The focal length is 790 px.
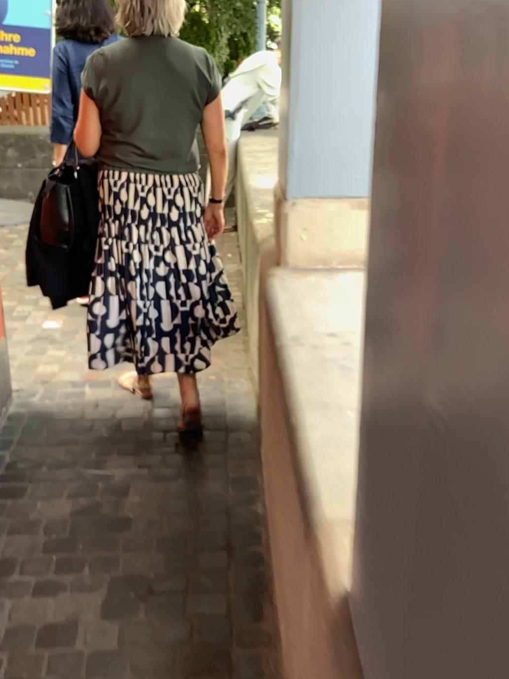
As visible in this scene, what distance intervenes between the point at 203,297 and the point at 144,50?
861mm

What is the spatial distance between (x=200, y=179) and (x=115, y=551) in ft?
4.32

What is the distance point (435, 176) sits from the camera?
62cm

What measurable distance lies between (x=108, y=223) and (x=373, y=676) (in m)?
2.13

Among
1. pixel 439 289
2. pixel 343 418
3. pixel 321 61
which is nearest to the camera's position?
pixel 439 289

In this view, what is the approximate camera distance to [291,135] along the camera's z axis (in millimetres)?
2446

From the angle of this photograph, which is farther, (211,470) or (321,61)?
(211,470)

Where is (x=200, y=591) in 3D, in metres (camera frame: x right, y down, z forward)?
(-0.15, 0.68, 2.14)

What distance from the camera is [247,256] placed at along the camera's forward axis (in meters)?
3.54

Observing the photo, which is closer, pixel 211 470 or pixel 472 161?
pixel 472 161

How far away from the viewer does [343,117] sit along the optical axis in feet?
7.88

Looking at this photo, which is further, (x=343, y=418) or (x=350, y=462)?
(x=343, y=418)

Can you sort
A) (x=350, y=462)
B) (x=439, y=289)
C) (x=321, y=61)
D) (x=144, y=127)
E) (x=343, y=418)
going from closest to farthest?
(x=439, y=289)
(x=350, y=462)
(x=343, y=418)
(x=321, y=61)
(x=144, y=127)

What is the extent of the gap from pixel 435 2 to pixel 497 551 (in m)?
0.40

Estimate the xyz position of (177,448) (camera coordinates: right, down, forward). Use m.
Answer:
(-0.28, 0.39, 2.84)

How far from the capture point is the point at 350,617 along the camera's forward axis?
102 centimetres

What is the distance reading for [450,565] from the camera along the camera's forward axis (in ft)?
2.00

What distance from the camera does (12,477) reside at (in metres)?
2.64

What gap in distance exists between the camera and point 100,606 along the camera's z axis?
81.7 inches

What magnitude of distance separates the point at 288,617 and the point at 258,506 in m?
1.06

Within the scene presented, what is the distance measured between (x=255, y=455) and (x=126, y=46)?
1467 millimetres

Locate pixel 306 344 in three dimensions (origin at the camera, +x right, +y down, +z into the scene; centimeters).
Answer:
(12, 1, 186)

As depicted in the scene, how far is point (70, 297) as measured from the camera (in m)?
2.90
